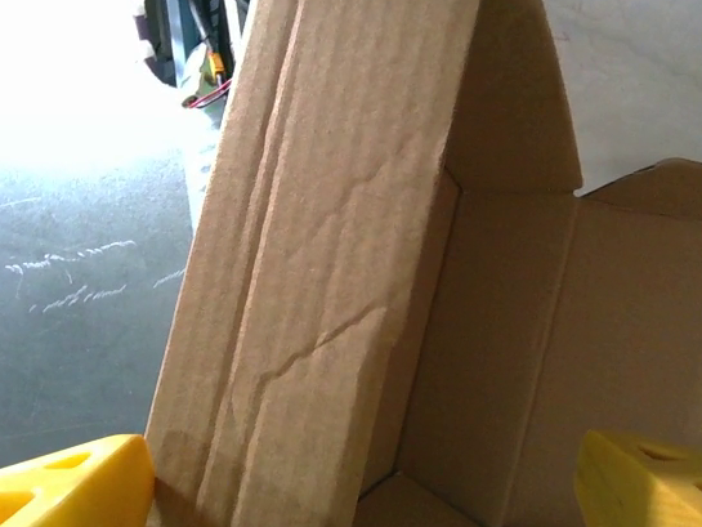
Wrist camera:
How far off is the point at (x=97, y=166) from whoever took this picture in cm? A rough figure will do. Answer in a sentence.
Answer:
Its depth is about 30cm.
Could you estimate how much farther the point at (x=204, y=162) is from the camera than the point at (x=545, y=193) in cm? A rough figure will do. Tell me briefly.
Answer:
About 7cm further away.
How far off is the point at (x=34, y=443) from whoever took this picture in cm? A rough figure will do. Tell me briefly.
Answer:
Roughly 29cm from the viewpoint.
